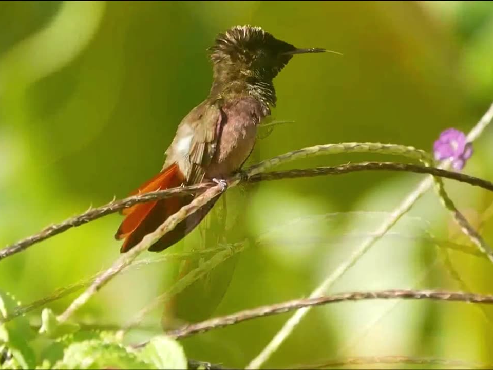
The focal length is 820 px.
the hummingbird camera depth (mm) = 237
